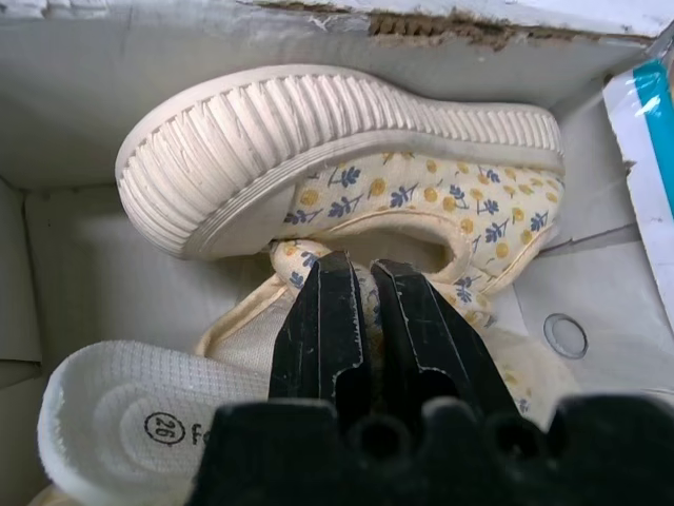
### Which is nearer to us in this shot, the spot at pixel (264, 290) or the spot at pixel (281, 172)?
the spot at pixel (281, 172)

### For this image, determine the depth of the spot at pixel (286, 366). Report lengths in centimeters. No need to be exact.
7 cm

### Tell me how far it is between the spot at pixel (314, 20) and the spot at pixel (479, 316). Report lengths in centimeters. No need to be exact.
9 cm

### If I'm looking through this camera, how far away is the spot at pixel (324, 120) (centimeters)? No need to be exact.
10 cm

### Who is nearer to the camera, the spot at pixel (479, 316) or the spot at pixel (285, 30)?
the spot at pixel (285, 30)

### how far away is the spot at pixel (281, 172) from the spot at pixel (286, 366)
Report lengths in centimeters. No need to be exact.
5 cm

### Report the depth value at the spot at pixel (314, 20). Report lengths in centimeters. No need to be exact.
9 cm

